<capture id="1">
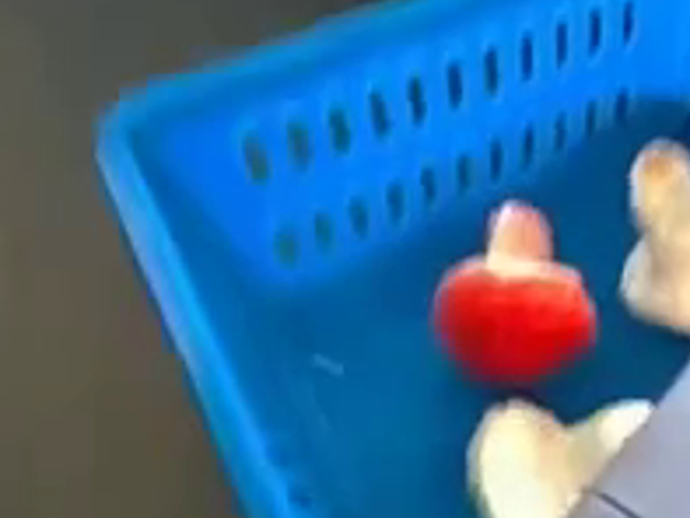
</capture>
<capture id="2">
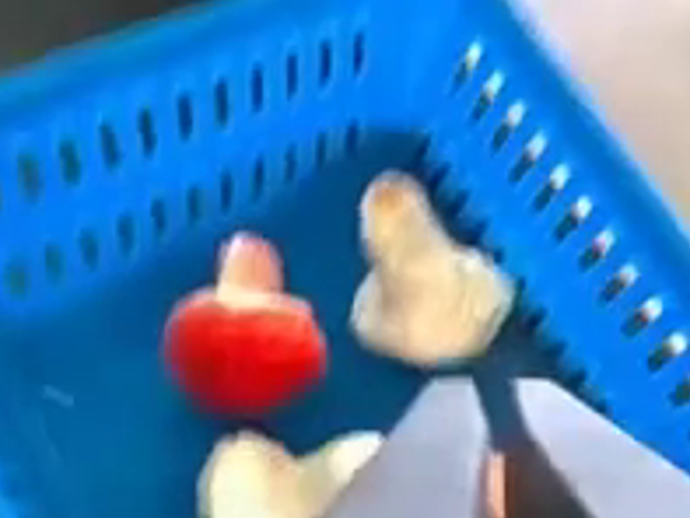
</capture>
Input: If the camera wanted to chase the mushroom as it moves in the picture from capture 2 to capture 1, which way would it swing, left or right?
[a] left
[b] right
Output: b
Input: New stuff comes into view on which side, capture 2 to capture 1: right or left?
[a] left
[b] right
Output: a
